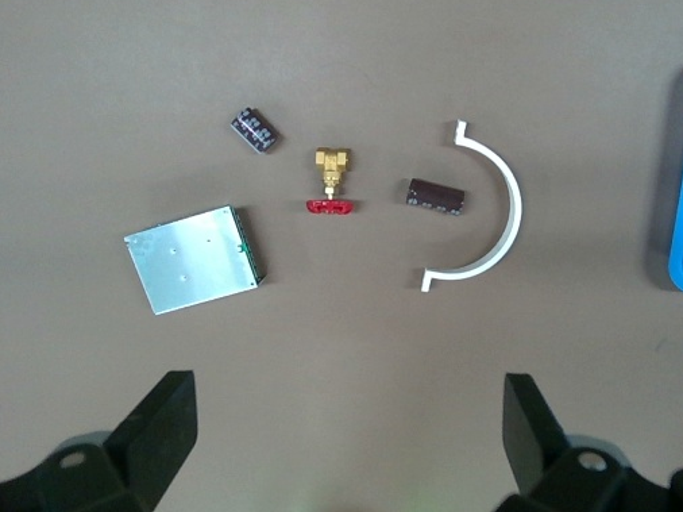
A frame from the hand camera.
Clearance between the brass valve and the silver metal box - 10 cm
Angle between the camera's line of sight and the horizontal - 73°
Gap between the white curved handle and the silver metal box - 18 cm
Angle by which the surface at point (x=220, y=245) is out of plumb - 89°
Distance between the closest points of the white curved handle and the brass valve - 11 cm
